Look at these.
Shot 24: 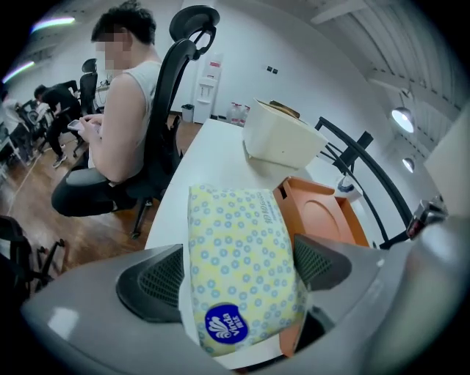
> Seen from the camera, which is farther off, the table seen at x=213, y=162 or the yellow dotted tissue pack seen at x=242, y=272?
The table.
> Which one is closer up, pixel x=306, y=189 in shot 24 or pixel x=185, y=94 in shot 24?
Pixel x=306, y=189 in shot 24.
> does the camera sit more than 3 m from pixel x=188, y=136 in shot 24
No.
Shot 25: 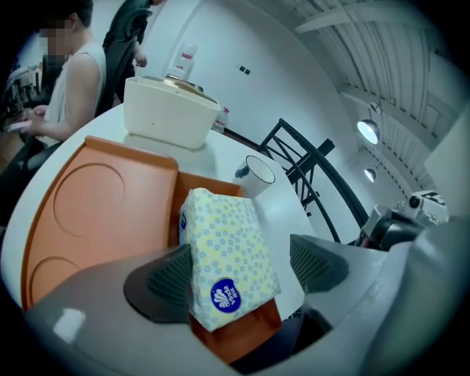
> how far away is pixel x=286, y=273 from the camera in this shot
0.213 m.
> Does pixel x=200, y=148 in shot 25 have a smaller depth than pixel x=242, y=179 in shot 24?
No.
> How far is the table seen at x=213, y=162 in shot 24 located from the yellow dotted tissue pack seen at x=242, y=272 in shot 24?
0.215 m.
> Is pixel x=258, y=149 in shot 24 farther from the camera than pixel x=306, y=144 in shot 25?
No.
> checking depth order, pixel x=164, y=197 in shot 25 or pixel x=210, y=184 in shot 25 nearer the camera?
Pixel x=164, y=197 in shot 25.
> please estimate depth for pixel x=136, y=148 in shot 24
0.276 m.
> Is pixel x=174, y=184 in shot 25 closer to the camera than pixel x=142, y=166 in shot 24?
Yes.
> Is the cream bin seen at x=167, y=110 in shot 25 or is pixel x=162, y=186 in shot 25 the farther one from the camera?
The cream bin seen at x=167, y=110 in shot 25.
